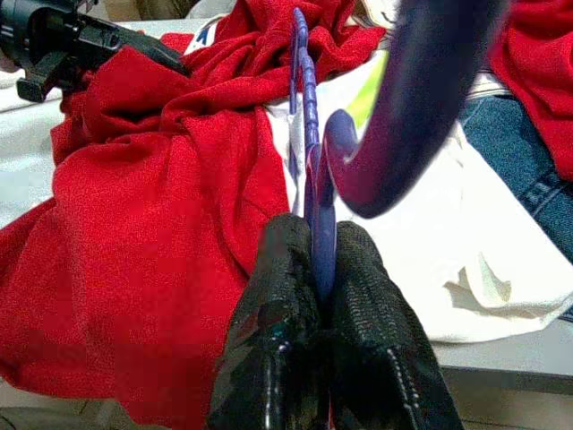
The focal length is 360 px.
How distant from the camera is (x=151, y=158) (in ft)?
0.621

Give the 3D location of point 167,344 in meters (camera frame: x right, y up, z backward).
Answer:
(-0.041, -0.047, -0.132)

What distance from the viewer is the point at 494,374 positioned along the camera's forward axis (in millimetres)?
155

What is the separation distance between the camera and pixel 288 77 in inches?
9.06

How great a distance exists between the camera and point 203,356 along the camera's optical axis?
0.132 m

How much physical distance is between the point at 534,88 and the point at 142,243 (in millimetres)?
225

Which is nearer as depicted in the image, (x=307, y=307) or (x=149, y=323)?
(x=307, y=307)

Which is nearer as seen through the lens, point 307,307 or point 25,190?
point 307,307

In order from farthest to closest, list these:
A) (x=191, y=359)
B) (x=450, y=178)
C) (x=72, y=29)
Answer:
(x=72, y=29) > (x=450, y=178) > (x=191, y=359)

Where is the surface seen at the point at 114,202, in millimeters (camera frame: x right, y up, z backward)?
(-77, 5, -168)

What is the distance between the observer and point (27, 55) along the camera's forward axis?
0.213 meters

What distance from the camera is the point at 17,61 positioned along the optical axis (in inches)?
8.68

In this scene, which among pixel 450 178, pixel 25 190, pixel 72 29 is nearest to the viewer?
pixel 450 178

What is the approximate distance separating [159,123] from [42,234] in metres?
0.087

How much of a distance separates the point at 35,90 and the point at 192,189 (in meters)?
0.122

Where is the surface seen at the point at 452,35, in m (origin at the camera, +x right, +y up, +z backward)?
(0.017, 0.018, -0.036)

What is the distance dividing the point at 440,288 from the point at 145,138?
163 millimetres

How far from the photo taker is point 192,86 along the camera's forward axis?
21.4cm

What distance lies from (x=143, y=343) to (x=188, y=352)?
17 mm

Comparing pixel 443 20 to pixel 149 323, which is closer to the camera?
pixel 443 20

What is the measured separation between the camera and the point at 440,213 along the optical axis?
0.162m

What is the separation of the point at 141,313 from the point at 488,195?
15.9 cm

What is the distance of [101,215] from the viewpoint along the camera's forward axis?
16.2 centimetres
